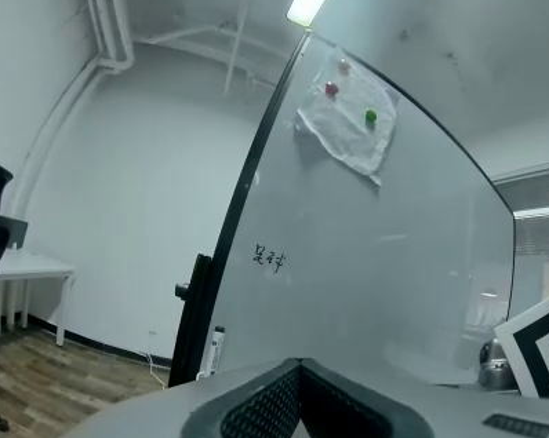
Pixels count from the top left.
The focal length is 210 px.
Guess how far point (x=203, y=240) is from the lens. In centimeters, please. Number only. 195.2
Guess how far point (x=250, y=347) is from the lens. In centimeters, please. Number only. 26.8
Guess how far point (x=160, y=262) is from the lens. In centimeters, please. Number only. 179.6
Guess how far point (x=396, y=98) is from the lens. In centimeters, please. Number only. 46.8
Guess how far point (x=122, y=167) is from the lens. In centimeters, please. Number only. 181.1
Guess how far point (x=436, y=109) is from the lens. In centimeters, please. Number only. 212.2
